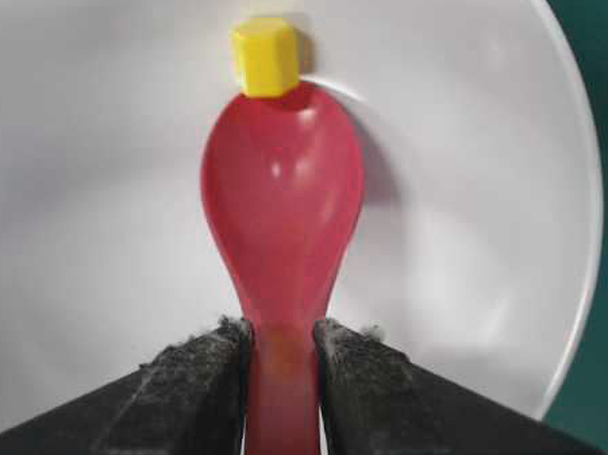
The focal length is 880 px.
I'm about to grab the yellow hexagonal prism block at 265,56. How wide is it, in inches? My estimate is 0.6 in.
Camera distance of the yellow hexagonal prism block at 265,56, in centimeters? Close to 19.7 cm.
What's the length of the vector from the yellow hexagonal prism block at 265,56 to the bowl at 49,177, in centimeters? About 6.4 cm, straight-line.
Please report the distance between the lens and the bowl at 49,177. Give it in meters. 0.220 m, roughly.
